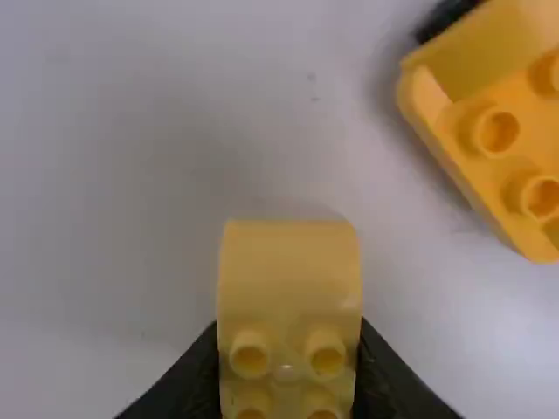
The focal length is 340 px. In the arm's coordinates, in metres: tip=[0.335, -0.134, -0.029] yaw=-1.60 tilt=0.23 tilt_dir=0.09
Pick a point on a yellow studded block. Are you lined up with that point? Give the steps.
Yellow studded block: at (288, 271)
Going straight down, the gripper lands at: (288, 336)
Error right in the picture ≈ 0.001 m
Error up in the picture ≈ 0.027 m
Picture right, in the arm's axes = (cos(yaw), sin(yaw)) = (cos(-1.60), sin(-1.60)) = (-0.029, -1.000)
Picture up, in the arm's axes = (-sin(yaw), cos(yaw)) = (1.000, -0.029)
Move = error right × picture right + error up × picture up = 0.001 × (-0.029, -1.000) + 0.027 × (1.000, -0.029) = (0.027, -0.002) m
New position = tip + move = (0.335, -0.134) + (0.027, -0.002) = (0.362, -0.136) m
Length of the move = √(0.027² + (-0.002)²) = 0.027 m
Lined up (within 0.02 m)? 0.027 ≥ 0.02, so no
